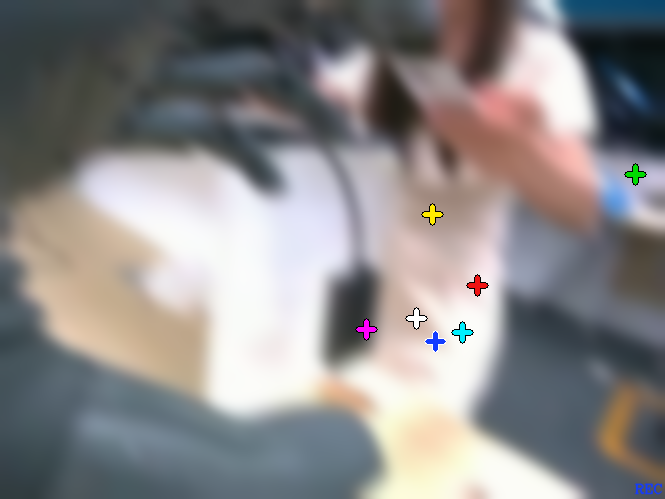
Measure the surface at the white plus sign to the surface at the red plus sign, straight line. 117 millimeters
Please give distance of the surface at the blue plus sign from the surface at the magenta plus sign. 425 millimeters
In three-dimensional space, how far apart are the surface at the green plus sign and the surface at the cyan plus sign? 2070 millimeters
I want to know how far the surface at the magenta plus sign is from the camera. 334 millimeters
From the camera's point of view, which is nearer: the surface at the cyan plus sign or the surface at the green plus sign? the surface at the cyan plus sign
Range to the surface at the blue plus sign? 723 millimeters
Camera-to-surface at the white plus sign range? 732 millimeters
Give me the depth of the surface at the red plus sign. 740 millimeters
